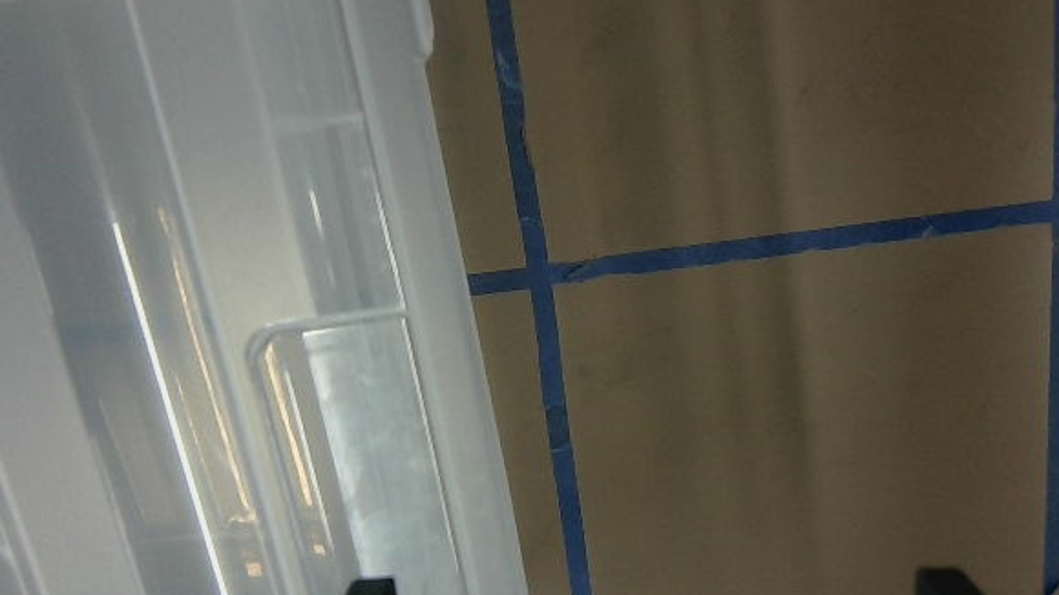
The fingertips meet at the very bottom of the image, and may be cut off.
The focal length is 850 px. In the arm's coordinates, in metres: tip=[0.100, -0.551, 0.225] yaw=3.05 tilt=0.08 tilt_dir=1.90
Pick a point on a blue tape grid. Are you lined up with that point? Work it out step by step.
Blue tape grid: at (541, 276)
Spot straight below the gripper: (598, 320)
Gap right in the picture ≈ -0.025 m
Gap up in the picture ≈ 0.022 m
Picture right, in the arm's axes = (cos(yaw), sin(yaw)) = (cos(3.05), sin(3.05)) = (-0.996, 0.091)
Picture up, in the arm's axes = (-sin(yaw), cos(yaw)) = (-0.091, -0.996)
Move = gap right × picture right + gap up × picture up = -0.025 × (-0.996, 0.091) + 0.022 × (-0.091, -0.996) = (0.023, -0.024) m
New position = tip + move = (0.100, -0.551) + (0.023, -0.024) = (0.123, -0.575) m
Length of the move = √(0.023² + (-0.024)²) = 0.033 m
Lined up (within 0.02 m)? 0.033 ≥ 0.02, so no
